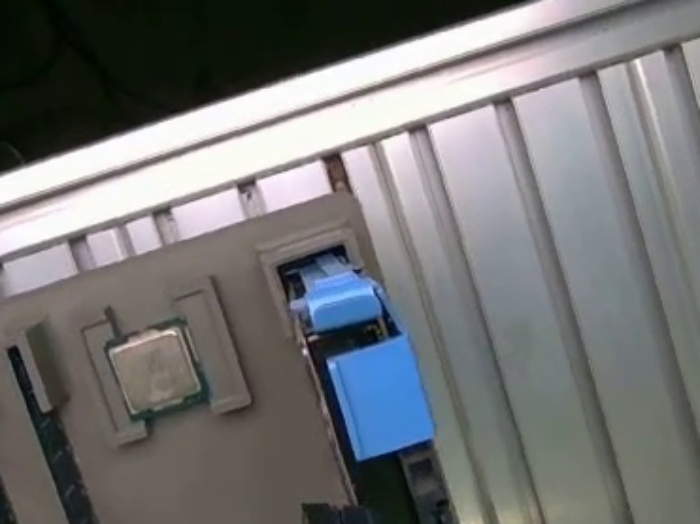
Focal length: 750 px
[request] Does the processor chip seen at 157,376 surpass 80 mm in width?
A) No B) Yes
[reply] A) No
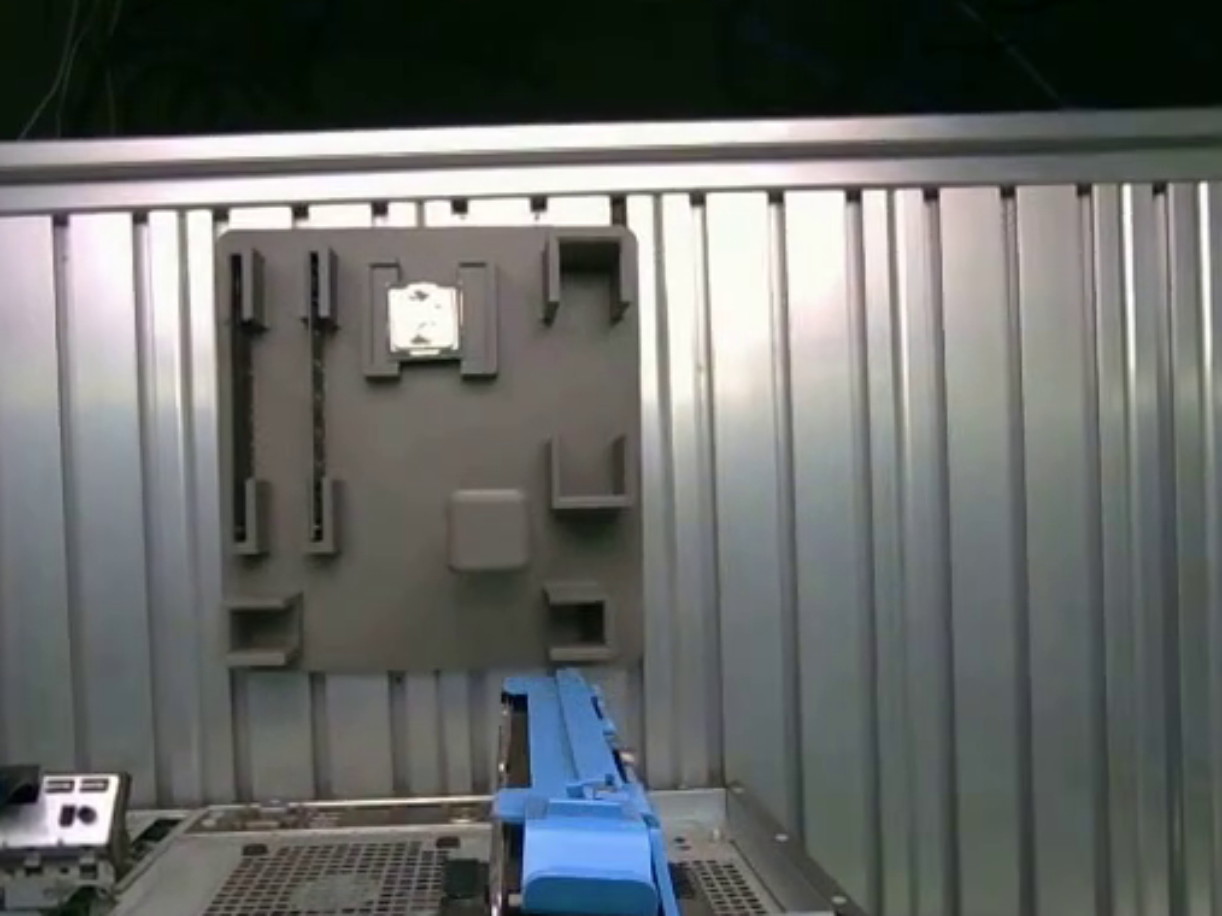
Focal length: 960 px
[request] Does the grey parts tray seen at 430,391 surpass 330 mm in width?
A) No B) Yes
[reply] A) No
